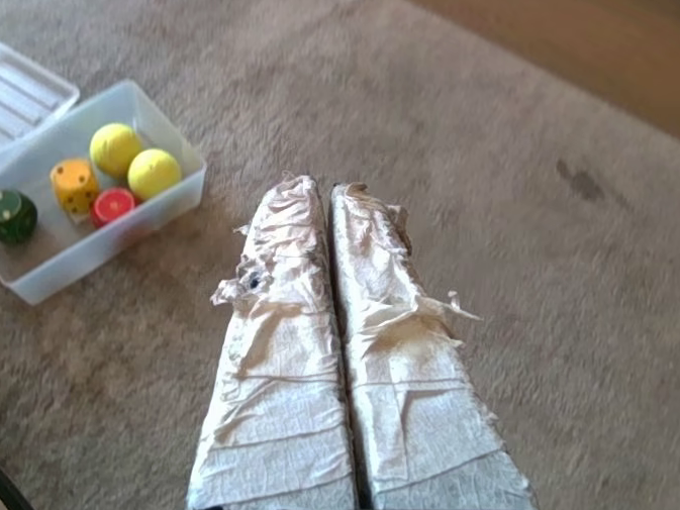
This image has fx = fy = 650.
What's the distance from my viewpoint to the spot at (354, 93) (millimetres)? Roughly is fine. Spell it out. nine hundred forty-eight millimetres
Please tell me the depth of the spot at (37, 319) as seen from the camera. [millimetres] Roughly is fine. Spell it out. seven hundred twenty-six millimetres
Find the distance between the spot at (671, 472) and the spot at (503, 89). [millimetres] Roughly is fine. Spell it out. five hundred fifty-one millimetres
